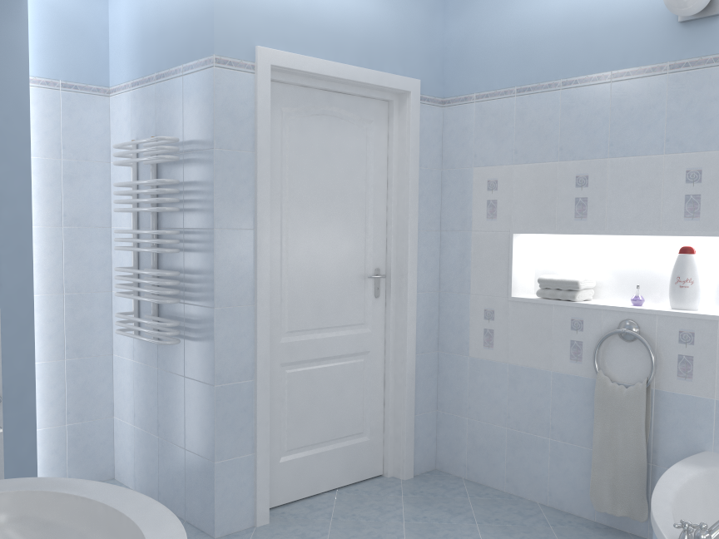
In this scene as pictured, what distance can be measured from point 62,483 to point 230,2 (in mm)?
2267

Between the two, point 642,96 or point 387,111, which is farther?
point 387,111

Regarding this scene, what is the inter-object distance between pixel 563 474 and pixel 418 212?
58.7 inches

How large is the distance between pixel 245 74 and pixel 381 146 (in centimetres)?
96

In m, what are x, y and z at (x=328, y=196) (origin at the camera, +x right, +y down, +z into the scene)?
(-0.15, -0.36, 3.65)

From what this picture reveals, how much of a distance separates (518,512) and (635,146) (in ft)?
5.80

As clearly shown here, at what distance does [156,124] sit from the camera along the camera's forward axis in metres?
3.42

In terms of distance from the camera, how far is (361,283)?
12.6 ft

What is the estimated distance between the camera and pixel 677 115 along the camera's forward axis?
309 cm

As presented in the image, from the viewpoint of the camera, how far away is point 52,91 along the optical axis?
3579 mm

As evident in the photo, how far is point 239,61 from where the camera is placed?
3.12 metres

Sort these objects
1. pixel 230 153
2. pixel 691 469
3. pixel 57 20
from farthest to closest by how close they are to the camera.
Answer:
pixel 57 20 > pixel 230 153 > pixel 691 469

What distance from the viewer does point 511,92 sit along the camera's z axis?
12.1ft

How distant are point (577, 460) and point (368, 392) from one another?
109 cm

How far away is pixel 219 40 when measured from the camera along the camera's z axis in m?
3.05

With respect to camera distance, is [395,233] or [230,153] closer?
[230,153]

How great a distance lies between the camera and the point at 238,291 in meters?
3.17

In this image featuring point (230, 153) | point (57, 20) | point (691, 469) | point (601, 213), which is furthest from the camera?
point (57, 20)

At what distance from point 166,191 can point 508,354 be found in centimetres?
186

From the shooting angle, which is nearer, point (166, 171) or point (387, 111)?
point (166, 171)

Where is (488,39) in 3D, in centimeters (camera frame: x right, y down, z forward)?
(65, -117, 379)

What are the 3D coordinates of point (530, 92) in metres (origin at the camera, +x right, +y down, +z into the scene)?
(0.83, -0.86, 3.61)

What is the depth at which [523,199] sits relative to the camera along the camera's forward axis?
144 inches
